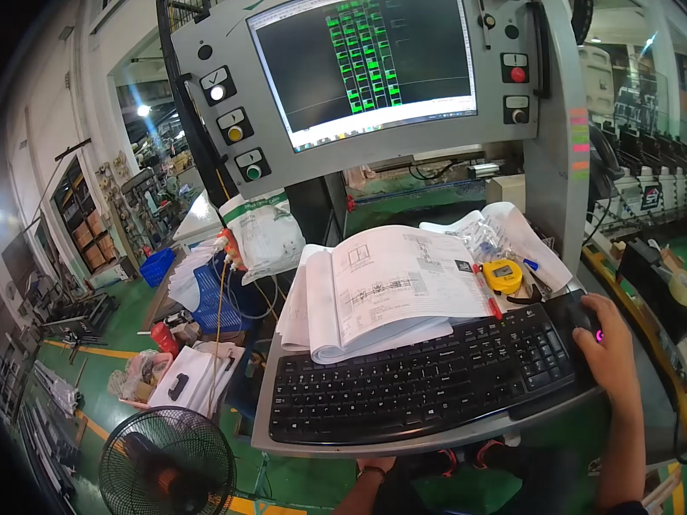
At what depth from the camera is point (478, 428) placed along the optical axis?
24.4 centimetres

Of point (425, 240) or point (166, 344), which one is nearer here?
point (425, 240)

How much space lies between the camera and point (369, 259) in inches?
16.45

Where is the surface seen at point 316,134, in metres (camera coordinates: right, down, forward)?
(-0.052, -0.218, 0.434)

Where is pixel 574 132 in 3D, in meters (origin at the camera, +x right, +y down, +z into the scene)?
(0.394, -0.226, 0.289)

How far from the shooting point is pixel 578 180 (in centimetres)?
32.6

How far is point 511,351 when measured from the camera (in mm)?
292

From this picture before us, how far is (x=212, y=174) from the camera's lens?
745mm

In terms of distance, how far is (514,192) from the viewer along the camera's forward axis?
1.179 m

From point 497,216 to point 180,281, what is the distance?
3.413ft

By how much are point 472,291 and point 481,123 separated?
1.028 ft

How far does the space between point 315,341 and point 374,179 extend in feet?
12.529

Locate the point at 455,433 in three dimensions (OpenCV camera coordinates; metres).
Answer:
(0.131, 0.218, 0.251)

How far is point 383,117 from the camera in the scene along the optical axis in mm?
409

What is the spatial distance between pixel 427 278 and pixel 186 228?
6.614 feet

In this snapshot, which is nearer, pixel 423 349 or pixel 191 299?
pixel 423 349

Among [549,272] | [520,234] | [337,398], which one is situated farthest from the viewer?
[520,234]

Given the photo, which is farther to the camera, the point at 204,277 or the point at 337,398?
the point at 204,277

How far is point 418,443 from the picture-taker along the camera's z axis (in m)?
0.261

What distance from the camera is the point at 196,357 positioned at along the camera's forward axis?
865 millimetres

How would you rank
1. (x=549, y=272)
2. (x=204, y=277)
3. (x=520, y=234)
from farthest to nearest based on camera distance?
(x=204, y=277) > (x=520, y=234) > (x=549, y=272)

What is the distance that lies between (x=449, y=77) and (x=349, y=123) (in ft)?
0.640

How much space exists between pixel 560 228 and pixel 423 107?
359mm
